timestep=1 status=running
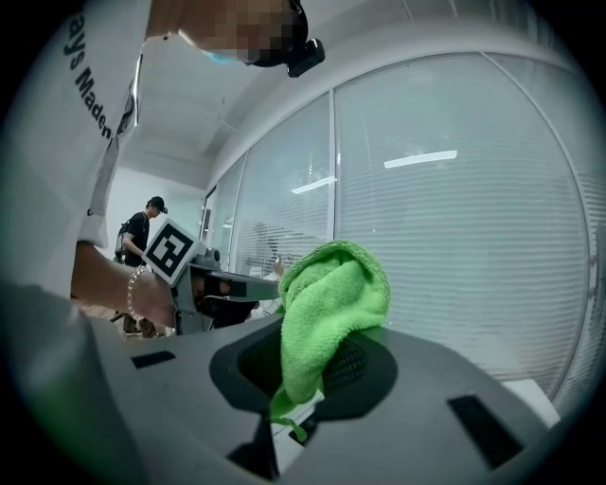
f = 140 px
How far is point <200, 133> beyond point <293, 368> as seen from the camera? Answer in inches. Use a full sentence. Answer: Point <200, 133> sits deeper in the scene than point <293, 368>, by 75.0 in.
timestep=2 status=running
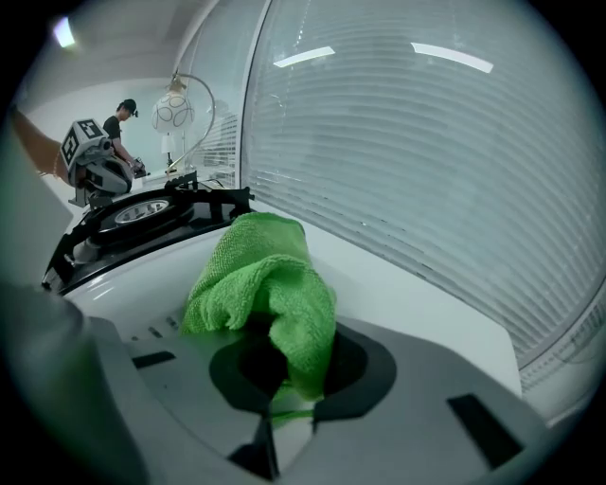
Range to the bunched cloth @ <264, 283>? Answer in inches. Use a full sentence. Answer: From the lens, the bunched cloth @ <264, 283> is about 3.2 in away.
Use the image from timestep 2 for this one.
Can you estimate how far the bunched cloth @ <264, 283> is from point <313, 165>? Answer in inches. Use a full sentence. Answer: Measured point to point, point <313, 165> and the bunched cloth @ <264, 283> are 12.1 in apart.
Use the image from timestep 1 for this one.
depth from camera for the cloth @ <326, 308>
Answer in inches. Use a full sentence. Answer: From the look of it, the cloth @ <326, 308> is 3.0 in from the camera.
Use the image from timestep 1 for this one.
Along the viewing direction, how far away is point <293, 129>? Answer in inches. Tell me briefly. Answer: Measured from the camera, point <293, 129> is 40.9 in away.
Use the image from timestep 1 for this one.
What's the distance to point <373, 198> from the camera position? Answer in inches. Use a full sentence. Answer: The estimated depth of point <373, 198> from the camera is 20.8 in.
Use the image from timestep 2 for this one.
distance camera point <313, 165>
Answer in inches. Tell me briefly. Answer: Looking through the camera, point <313, 165> is about 12.1 in away.
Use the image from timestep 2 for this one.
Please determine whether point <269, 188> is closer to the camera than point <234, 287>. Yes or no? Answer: No.
